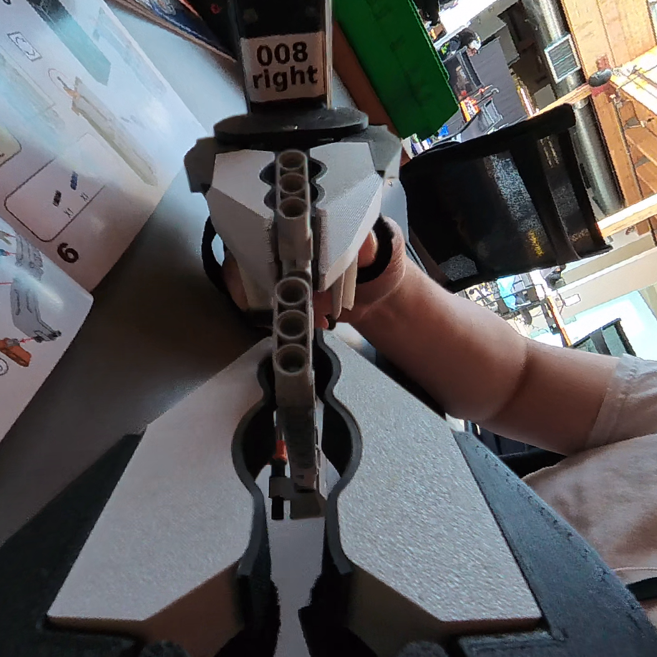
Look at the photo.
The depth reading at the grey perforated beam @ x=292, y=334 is 11.7 centimeters.
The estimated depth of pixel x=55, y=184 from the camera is 18.9 centimeters.
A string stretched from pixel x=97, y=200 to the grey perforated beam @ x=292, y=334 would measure 13.3 centimeters.
